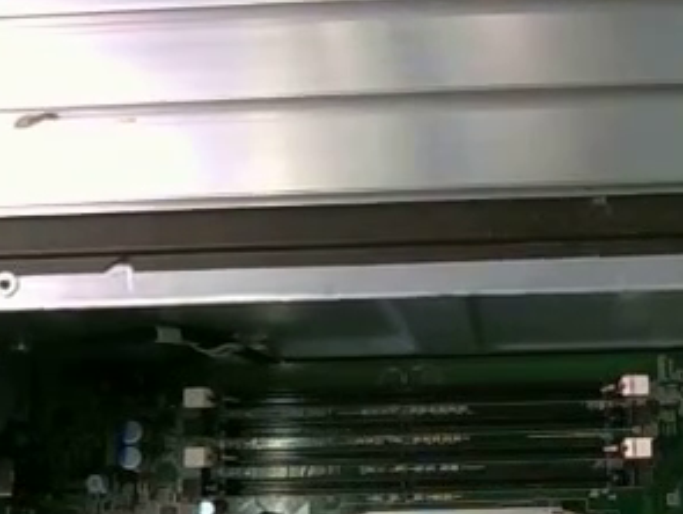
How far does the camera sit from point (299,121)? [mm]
approx. 371 mm
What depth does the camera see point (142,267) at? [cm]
approx. 18.7 cm
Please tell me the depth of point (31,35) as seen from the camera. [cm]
approx. 40.2 cm
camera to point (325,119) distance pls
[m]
approx. 0.369 m
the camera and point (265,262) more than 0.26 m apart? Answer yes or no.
no
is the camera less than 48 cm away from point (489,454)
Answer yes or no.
yes
